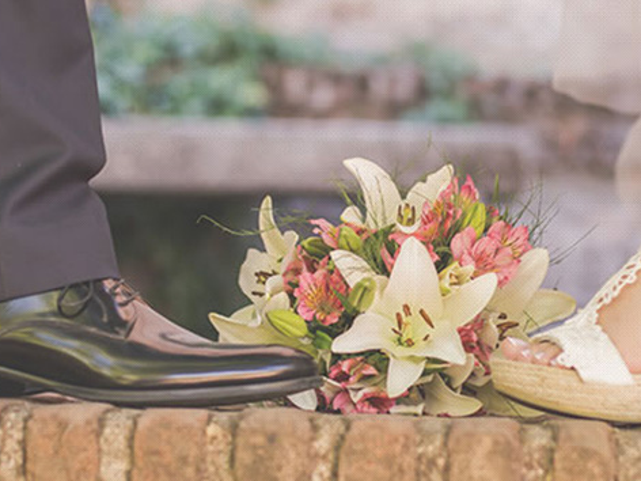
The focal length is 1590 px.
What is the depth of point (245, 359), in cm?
104.4
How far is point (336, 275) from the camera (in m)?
1.136
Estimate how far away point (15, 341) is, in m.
1.063
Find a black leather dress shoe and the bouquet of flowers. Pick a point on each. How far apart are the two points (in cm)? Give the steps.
Black leather dress shoe: pixel (79, 353), depth ≈ 105.6 cm
Bouquet of flowers: pixel (398, 295), depth ≈ 110.2 cm
Gap across the image ≈ 21.4 cm
Depth gap = 110.2 − 105.6 = 4.6 cm
Straight-line distance = √(gap across the image² + depth gap²) = √(21.4² + 4.6²) = 21.9 cm
